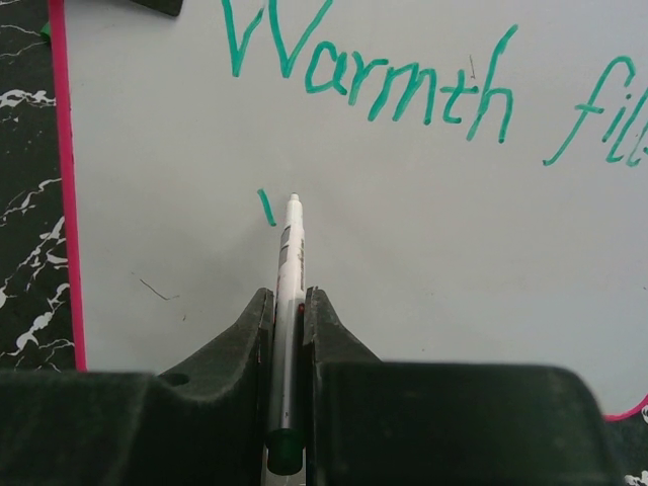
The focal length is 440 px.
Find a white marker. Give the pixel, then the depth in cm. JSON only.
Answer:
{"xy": [290, 248], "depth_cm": 16.7}

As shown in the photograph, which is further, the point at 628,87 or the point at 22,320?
the point at 22,320

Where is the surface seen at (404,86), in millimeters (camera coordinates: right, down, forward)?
(38, -74, 208)

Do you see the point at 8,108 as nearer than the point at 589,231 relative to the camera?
No

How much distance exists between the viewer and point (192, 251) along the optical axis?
0.234 m

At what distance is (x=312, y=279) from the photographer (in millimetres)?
251

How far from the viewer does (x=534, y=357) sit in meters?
0.304

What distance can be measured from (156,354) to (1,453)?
0.251m

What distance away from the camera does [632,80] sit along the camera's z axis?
0.221 meters

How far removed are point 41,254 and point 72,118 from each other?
0.168 m

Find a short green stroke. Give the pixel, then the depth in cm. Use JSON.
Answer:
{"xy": [265, 208], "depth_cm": 22.8}

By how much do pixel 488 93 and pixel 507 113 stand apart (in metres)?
0.016

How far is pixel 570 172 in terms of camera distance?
0.241 metres

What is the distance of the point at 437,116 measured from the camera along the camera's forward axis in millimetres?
217

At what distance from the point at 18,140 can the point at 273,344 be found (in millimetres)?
365

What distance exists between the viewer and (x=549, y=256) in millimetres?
265

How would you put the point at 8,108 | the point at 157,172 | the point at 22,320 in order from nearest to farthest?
1. the point at 157,172
2. the point at 22,320
3. the point at 8,108

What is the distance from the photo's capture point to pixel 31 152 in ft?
1.139

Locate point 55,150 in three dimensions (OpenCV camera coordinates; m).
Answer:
(-0.220, -0.076, 0.353)
